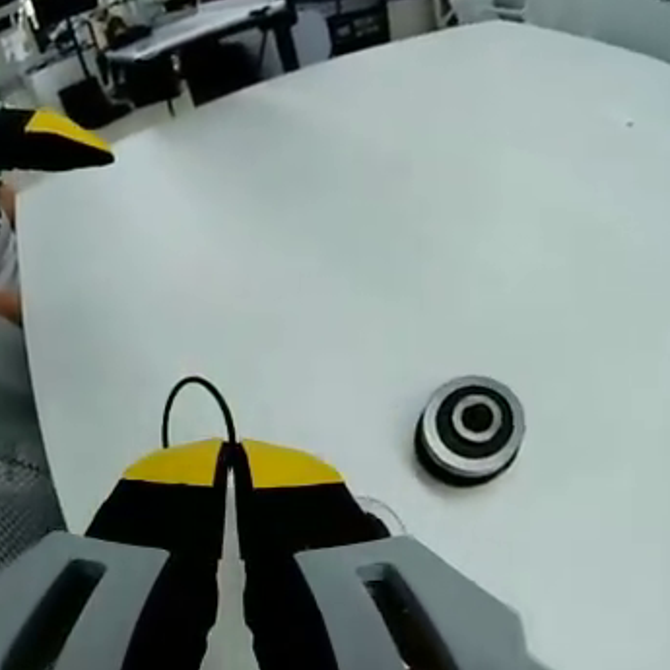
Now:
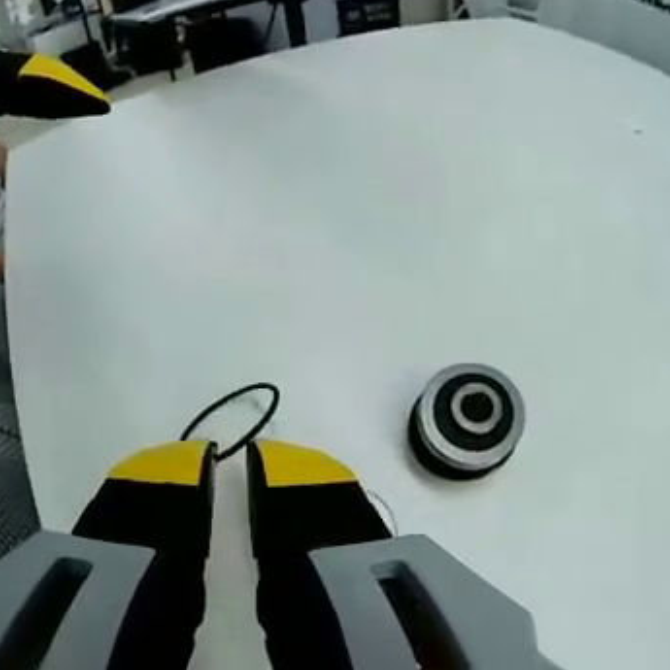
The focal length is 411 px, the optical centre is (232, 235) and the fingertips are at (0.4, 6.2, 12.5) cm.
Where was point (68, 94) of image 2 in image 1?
[74, 147]
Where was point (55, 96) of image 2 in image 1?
[61, 150]
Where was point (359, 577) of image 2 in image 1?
[345, 580]
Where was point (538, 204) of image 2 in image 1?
[531, 211]
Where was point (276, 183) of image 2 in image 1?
[275, 213]
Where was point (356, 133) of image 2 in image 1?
[350, 156]
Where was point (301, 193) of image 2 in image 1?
[300, 221]
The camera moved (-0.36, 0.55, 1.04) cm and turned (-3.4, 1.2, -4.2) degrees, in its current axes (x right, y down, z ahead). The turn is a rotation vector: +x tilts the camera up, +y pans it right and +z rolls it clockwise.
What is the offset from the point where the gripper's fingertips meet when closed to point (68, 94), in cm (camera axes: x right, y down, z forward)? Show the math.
In image 1: (74, 147)
Lens distortion: too large to triangulate
Depth ≈ 16.8 cm
Right of the camera ≈ -7.4 cm
Down from the camera ≈ -6.4 cm
From the fingertips = (right, down, depth) - fingertips = (-7.4, -6.4, 16.8) - (0.4, 6.2, 12.5) = (-7.8, -12.6, 4.3) cm
Between the fingers? no
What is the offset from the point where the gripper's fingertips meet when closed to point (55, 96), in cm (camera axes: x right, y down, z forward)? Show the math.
In image 1: (61, 150)
Lens distortion: too large to triangulate
Depth ≈ 16.8 cm
Right of the camera ≈ -8.1 cm
Down from the camera ≈ -6.4 cm
From the fingertips = (right, down, depth) - fingertips = (-8.1, -6.4, 16.8) - (0.4, 6.2, 12.5) = (-8.5, -12.6, 4.3) cm
Between the fingers? no
